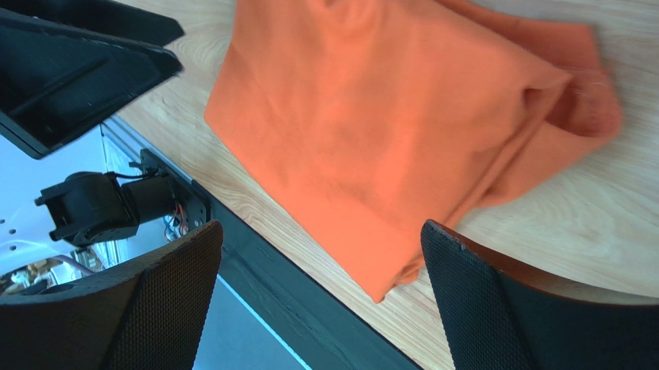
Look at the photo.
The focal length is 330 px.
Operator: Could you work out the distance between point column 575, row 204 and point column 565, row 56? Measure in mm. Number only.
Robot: 77
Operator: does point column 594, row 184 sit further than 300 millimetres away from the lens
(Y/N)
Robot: N
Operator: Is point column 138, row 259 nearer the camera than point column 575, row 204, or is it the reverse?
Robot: point column 138, row 259
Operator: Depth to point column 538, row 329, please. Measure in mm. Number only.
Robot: 66
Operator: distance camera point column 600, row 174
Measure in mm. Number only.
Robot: 165
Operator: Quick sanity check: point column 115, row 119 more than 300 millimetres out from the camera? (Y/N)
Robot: Y
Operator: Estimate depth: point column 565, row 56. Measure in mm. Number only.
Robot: 157
